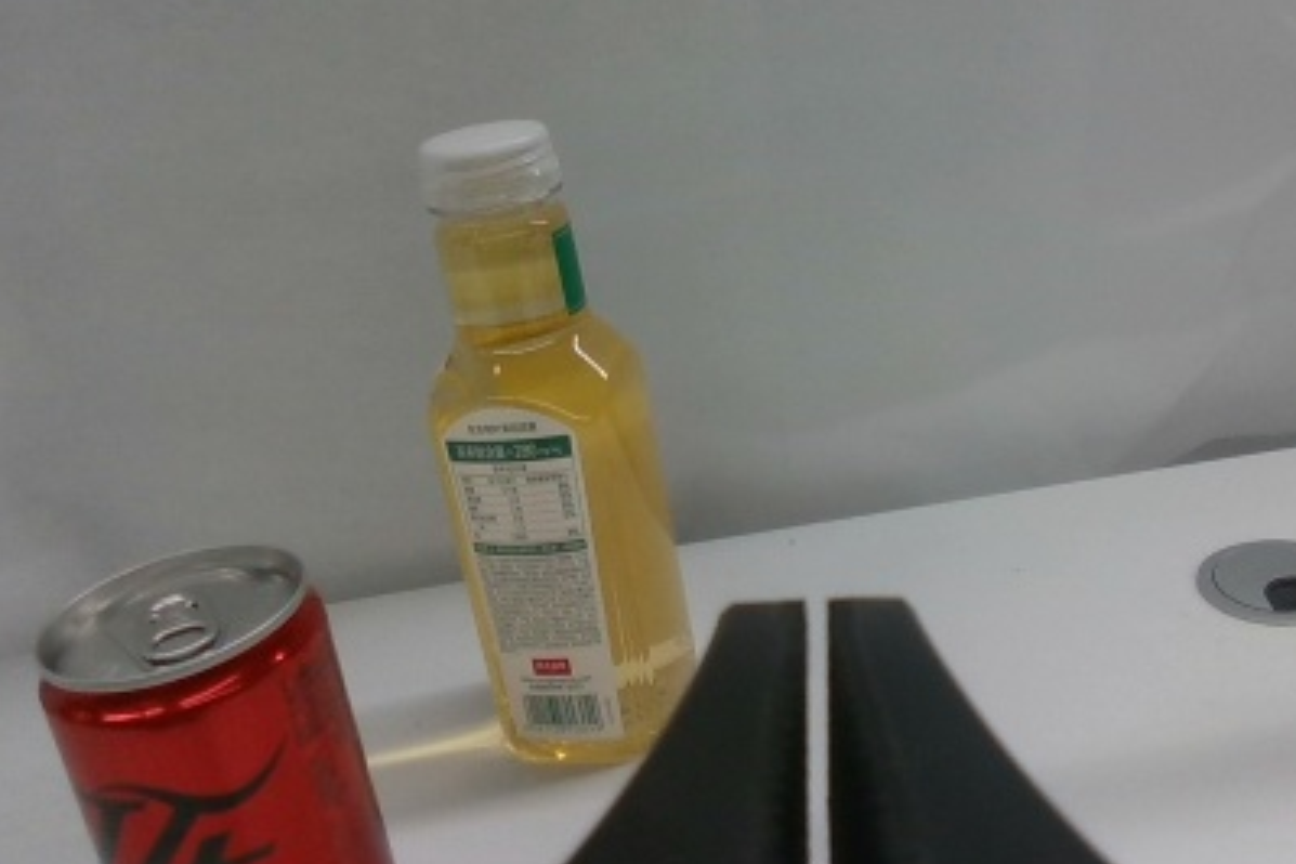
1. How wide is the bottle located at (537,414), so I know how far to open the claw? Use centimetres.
6.6 cm.
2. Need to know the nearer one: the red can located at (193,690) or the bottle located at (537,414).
The red can.
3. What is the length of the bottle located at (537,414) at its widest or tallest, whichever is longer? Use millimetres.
206 mm.
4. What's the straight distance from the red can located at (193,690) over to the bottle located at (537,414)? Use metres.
0.146 m.
